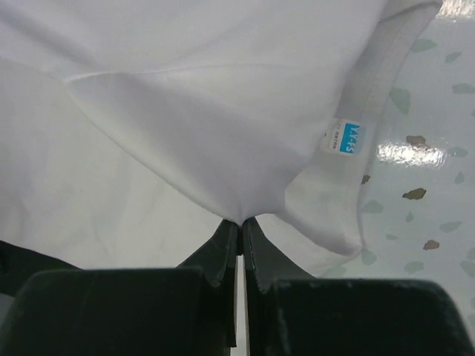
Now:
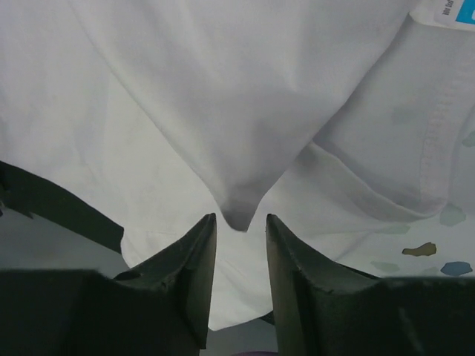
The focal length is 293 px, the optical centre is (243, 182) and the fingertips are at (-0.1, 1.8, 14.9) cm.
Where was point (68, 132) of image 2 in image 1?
[88, 216]
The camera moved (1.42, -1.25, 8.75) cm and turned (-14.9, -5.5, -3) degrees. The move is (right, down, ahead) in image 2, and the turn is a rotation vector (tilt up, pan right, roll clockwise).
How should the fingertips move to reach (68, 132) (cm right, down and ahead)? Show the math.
Same point in image 1: (88, 216)
Lens distortion: small
Without the rotation = (88, 216) rotated by (14.9, 5.5, 3) degrees = (122, 132)
Parallax in x = 122 − 68 = 54 px
Pixels from centre = 122 − 243 = -121 px
Depth = (focal length × move right − pixels from centre × move ahead) ÷ parallax = (293 × 1.42 − (-121) × 8.75) ÷ 54 = (416.06 − (-1058.75)) ÷ 54 = 1474.81 ÷ 54 = 27.3 cm
Right of the camera ≈ -16.5 cm
Down from the camera ≈ -4.8 cm
Offset = (right, down, depth) − fingertips = (-16.5, -4.8, 27.3) − (-0.1, 1.8, 14.9) = (-16.4, -6.6, 12.4) cm
Is that point where the fingertips would close? no
